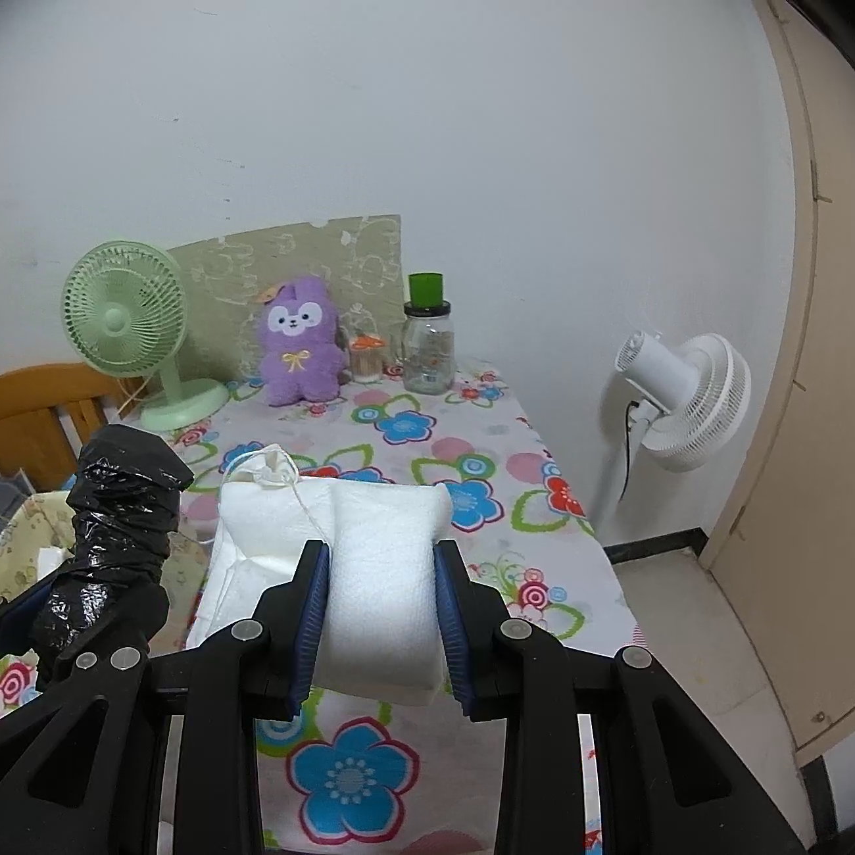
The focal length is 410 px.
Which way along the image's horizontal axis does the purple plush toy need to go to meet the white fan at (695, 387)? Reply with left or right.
right
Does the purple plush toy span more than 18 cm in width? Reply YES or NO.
NO
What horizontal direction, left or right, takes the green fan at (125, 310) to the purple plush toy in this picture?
right
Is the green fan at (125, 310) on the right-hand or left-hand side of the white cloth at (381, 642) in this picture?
left
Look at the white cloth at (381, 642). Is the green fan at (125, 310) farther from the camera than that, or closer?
farther
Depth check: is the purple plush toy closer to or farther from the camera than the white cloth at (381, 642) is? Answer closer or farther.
farther
